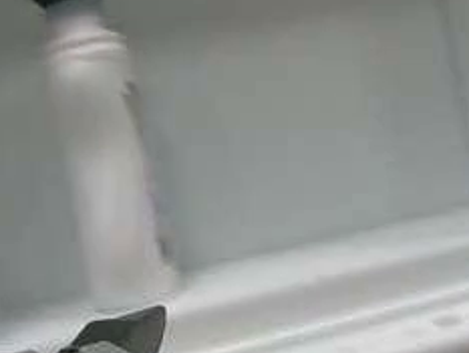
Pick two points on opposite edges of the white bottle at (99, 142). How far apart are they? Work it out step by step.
Physical span ≈ 3.0 cm
Endpoints: (68, 149), (137, 134)
Span in pixels = √((137 − 68)² + (149 − 134)²) = 71 px
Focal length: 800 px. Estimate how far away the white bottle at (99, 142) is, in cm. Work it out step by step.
Depth = focal length × physical span ÷ span in pixels = 800 × 3.0 ÷ 71 = 33.8 cm
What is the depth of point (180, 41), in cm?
41.9
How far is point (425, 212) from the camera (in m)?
0.453
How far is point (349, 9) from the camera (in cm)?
44.3
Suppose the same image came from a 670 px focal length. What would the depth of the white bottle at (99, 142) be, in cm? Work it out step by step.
Depth = focal length × physical span ÷ span in pixels = 670 × 3.0 ÷ 71 = 28.3 cm
